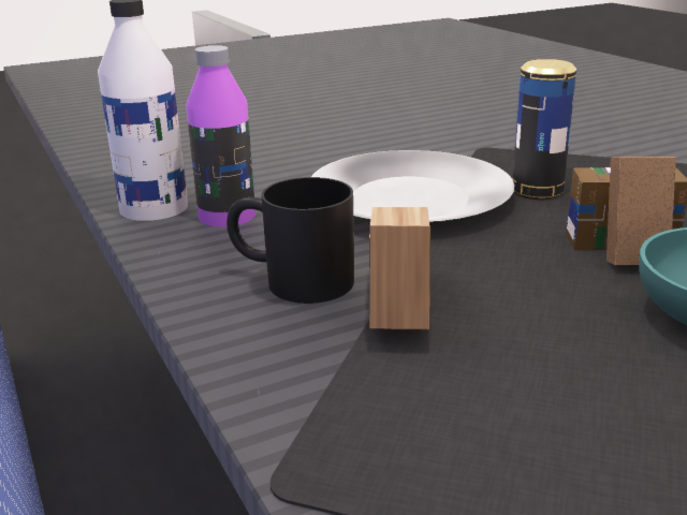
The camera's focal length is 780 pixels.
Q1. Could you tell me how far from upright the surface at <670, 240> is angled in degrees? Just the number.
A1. 5

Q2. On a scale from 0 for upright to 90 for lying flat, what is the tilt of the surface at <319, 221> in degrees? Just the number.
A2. 0

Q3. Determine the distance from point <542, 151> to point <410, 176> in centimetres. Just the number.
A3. 15.2

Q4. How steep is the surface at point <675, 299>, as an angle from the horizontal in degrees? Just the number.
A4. 81

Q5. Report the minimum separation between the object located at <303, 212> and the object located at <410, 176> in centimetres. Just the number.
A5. 6.1

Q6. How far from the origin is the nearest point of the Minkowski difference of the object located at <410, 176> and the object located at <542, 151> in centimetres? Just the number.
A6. 0.5

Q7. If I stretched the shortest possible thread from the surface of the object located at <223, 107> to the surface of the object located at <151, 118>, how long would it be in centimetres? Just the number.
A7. 2.0

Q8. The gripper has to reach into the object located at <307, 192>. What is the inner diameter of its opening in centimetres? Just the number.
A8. 6.9

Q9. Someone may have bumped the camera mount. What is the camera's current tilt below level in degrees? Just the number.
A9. 26

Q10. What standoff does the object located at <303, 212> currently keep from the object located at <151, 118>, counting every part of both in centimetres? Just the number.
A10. 14.9

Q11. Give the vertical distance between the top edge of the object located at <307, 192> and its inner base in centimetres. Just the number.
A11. 7.7

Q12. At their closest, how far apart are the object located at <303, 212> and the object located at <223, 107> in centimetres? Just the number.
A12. 9.9

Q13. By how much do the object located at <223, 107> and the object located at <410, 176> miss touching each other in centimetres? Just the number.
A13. 5.5

